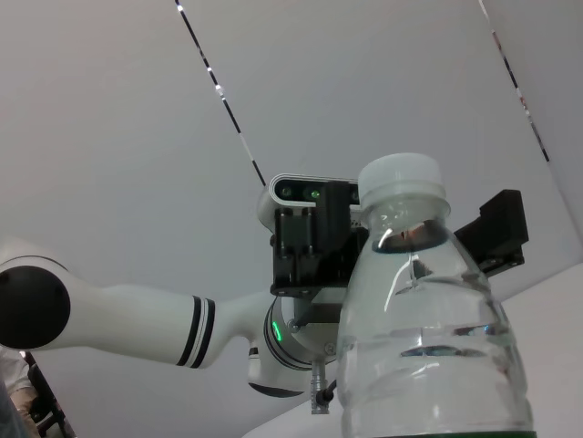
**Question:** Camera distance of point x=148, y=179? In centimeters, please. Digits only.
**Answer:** 79.4

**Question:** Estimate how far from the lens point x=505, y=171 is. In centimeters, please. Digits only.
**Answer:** 84.6

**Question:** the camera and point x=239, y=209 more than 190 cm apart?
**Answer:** no

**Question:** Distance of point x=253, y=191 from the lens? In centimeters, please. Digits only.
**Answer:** 81.2

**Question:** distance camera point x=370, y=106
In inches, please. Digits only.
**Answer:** 32.2

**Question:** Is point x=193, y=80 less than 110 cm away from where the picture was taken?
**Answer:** yes

